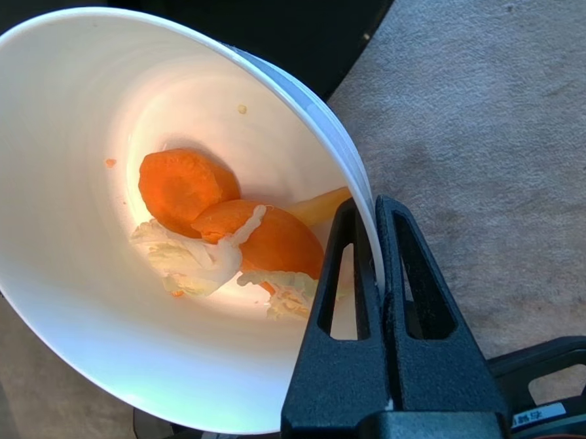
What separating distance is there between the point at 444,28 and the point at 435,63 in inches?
2.04

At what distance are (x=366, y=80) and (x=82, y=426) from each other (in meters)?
0.986

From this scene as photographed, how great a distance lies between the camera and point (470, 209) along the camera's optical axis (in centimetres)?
68.6

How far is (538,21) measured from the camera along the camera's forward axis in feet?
1.890

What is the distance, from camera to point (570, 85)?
0.582 metres

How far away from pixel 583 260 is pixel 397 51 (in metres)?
0.466

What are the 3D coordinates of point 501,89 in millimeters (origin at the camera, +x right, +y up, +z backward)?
(318, 198, -611)

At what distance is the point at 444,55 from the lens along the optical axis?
624 millimetres

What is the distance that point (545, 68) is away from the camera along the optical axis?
0.588 metres

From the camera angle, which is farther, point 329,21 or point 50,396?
point 50,396

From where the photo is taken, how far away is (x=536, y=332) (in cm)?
71.1

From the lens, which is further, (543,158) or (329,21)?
(543,158)

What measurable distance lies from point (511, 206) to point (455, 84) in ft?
0.725

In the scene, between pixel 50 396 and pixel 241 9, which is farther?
pixel 50 396

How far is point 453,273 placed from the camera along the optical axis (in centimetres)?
72.5

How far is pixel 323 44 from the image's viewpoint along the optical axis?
0.279 metres

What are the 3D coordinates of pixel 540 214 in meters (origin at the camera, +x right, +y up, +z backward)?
(0.412, 0.008, -0.658)

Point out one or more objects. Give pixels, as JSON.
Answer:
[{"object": "dish", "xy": [49, 248]}]
